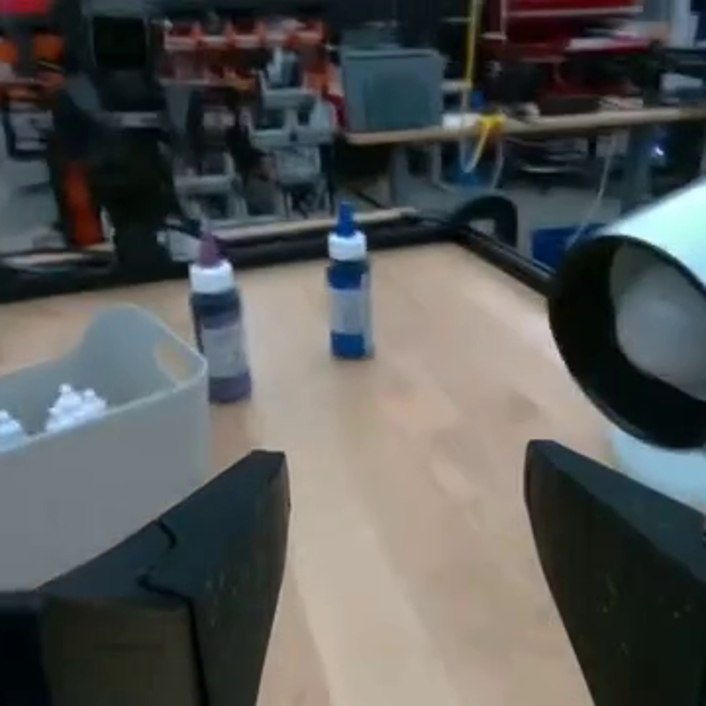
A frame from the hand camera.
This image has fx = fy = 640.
Tell me whether the jaws would still fall short of the purple bottle seen at column 216, row 297 once pushed 0.5 m along their axis. Format: JSON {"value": false}
how far from the blue bottle seen at column 348, row 242 are the gripper tips right now
Use m. Format: JSON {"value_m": 0.368}
Where does the purple bottle seen at column 216, row 297 sit laterally compared with the fingertips, in m? Format: JSON Use signs: + is left. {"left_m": 0.099}
